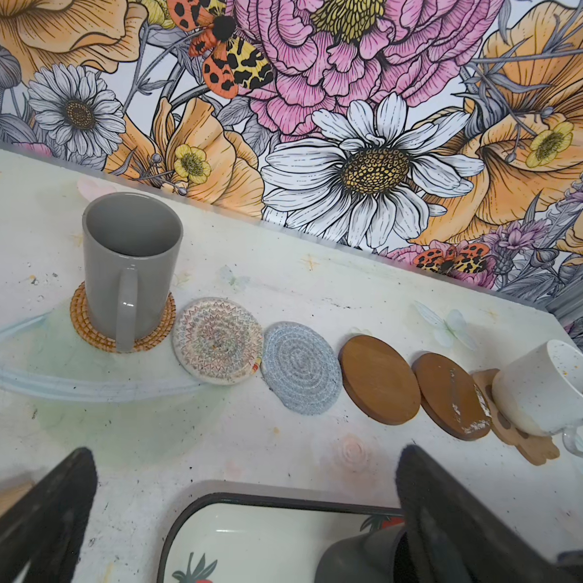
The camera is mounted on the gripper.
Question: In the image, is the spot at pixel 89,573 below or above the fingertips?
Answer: below

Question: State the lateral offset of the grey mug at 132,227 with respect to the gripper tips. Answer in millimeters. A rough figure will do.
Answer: left 108

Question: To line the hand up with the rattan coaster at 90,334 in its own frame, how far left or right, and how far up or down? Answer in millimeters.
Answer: left 153 and down 102

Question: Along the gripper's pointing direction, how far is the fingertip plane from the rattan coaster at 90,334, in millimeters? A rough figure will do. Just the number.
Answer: 208

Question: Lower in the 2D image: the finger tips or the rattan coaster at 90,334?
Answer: the finger tips

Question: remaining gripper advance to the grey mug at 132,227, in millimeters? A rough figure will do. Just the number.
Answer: 243

